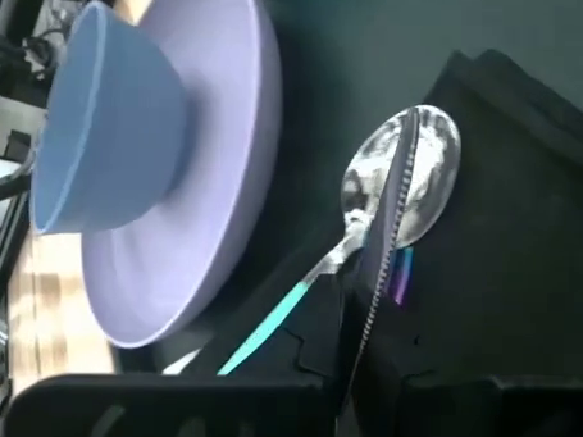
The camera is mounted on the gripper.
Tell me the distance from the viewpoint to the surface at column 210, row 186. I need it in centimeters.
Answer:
About 26.3 centimeters.
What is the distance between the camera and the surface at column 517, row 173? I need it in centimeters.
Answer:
About 13.0 centimeters.
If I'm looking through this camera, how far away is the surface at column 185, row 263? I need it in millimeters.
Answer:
About 270 millimeters.
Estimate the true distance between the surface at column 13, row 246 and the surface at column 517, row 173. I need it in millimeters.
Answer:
About 776 millimeters.
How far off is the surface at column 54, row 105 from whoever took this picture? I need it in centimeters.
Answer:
About 31.9 centimeters.
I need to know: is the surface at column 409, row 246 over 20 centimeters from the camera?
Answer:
No.
